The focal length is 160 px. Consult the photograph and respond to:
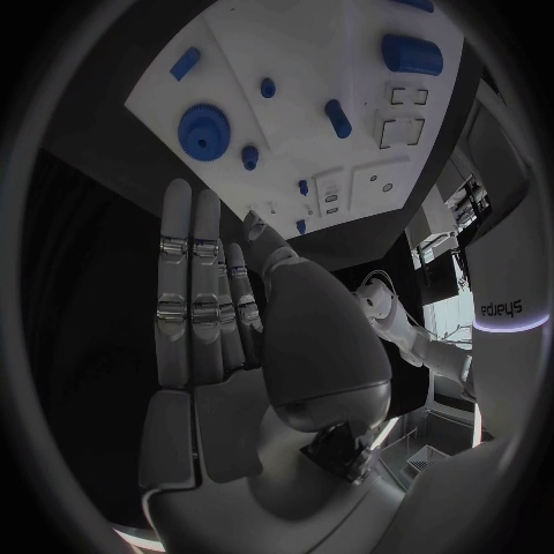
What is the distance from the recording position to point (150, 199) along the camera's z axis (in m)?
0.207

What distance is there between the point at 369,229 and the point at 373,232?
33mm

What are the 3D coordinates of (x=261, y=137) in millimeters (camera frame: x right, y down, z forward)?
(-15, -138, 163)

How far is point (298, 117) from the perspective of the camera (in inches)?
5.21

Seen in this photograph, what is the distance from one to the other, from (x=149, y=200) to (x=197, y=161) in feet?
0.403

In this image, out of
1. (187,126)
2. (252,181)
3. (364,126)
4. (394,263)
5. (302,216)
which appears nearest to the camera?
(187,126)

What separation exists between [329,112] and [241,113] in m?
0.094

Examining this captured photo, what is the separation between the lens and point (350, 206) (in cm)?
29.3

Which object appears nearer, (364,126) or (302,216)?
(364,126)

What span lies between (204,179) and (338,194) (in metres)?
0.232

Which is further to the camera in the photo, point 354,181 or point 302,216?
point 302,216

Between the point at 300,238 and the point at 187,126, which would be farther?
the point at 300,238

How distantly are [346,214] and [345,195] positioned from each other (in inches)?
2.51

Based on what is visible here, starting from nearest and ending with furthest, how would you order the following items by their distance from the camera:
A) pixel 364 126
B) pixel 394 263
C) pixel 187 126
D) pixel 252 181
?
pixel 187 126 < pixel 364 126 < pixel 252 181 < pixel 394 263

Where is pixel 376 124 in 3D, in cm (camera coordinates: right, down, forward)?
(13.5, -16.0, 13.7)

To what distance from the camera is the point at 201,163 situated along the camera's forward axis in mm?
177

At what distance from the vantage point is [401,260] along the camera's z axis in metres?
1.340

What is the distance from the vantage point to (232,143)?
0.537ft

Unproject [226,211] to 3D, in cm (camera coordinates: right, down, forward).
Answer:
(-9.0, -10.1, 28.1)

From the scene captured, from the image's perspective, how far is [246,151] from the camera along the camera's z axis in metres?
0.169

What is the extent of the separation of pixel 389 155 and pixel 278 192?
19.7cm

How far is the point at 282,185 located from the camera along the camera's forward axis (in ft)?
0.786

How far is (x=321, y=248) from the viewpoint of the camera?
19.42 inches
